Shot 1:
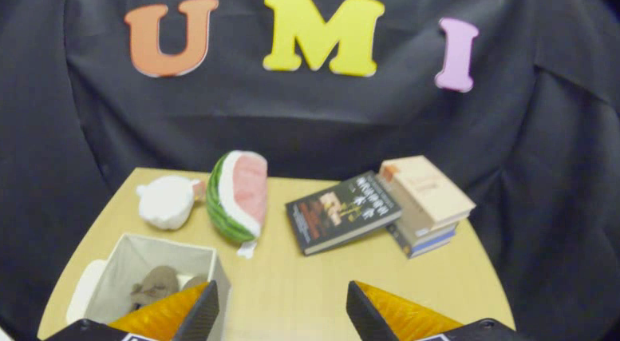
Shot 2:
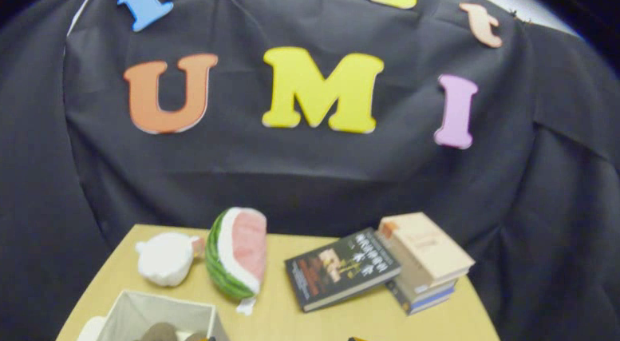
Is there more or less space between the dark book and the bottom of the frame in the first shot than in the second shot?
More.
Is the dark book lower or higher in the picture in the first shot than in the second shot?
Higher.
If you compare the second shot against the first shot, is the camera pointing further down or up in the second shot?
Up.
